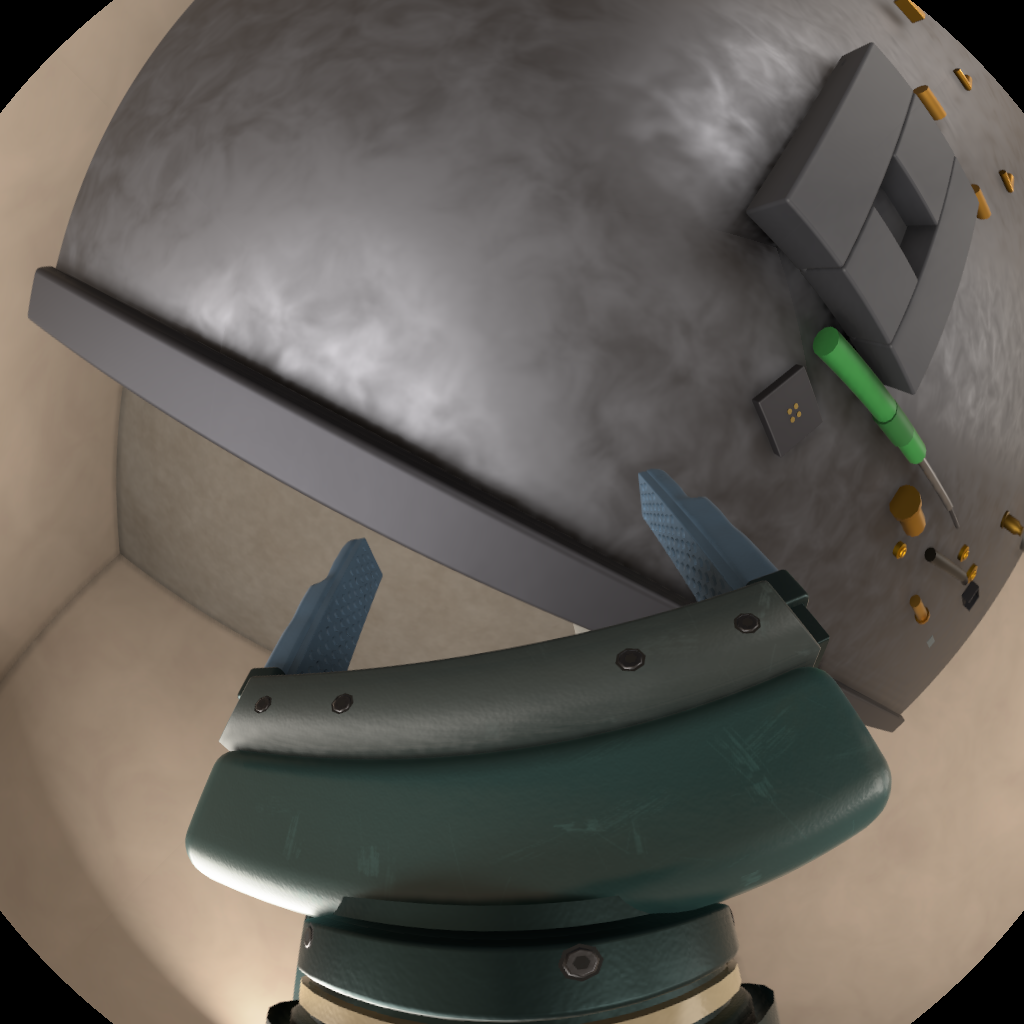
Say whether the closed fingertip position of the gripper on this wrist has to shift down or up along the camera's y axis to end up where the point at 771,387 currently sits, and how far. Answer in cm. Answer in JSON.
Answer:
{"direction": "up", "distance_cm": 12.5}

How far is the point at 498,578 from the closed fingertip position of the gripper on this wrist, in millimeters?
210

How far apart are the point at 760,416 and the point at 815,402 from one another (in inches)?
2.82

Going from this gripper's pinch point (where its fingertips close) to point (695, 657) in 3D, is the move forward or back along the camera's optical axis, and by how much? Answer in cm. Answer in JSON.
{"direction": "back", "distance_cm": 10.0}

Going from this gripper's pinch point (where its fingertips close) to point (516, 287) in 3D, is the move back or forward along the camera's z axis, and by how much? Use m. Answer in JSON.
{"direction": "forward", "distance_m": 0.121}

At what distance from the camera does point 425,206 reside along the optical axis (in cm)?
23.8

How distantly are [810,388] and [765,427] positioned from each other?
6.7cm

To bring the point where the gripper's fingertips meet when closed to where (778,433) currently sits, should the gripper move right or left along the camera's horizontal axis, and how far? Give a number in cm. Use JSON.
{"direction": "right", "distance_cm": 26.7}

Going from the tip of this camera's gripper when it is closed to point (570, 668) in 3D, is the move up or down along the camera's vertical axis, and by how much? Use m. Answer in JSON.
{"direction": "down", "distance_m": 0.019}

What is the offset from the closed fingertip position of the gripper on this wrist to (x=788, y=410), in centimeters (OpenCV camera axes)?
(27.4, -10.5, 15.5)

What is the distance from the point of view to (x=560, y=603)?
0.372m

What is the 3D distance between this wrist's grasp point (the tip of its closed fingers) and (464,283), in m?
0.223

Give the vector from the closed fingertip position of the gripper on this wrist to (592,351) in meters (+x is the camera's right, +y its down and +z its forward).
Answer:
(0.070, -0.138, 0.147)

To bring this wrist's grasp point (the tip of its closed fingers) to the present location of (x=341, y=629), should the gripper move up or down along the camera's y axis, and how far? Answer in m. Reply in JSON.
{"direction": "down", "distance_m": 0.033}

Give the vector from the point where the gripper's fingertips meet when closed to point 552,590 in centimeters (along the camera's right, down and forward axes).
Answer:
(4.2, 6.8, 21.1)

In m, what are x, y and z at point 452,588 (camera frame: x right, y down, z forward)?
(-0.213, 0.274, 1.371)

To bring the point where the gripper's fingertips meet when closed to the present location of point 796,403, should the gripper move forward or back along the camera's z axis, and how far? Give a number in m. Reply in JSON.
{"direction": "forward", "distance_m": 0.151}

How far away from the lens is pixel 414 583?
135.6cm

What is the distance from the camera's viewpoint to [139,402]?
97.1cm

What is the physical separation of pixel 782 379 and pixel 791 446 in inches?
2.77
